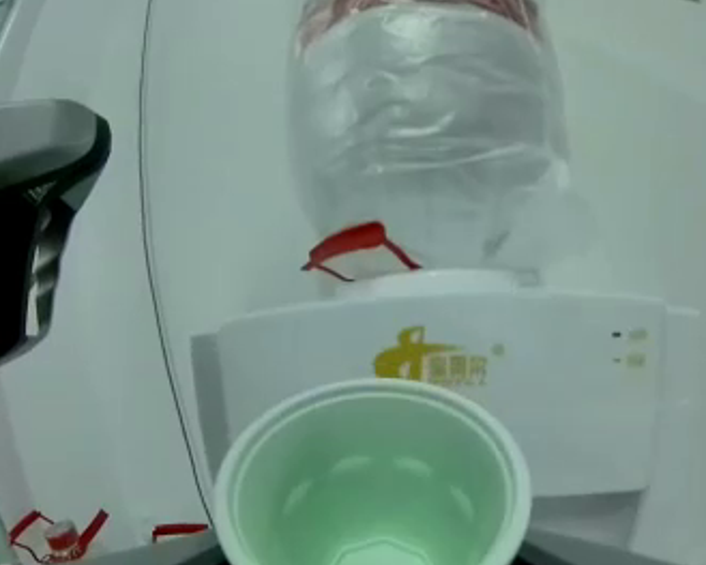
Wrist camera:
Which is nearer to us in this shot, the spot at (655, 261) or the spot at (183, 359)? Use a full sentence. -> Looking at the spot at (655, 261) and the spot at (183, 359), the camera sits closer to the spot at (655, 261).
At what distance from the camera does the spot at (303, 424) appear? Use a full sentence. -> The z-distance from the camera to the spot at (303, 424) is 9.5 cm.
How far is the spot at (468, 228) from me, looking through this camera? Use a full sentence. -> The estimated depth of the spot at (468, 228) from the camera is 21.9 cm.
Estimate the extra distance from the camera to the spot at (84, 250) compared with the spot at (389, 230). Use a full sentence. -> The range offset of the spot at (84, 250) beyond the spot at (389, 230) is 42.6 cm.
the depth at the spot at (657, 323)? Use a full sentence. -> The spot at (657, 323) is at a depth of 12.2 cm.
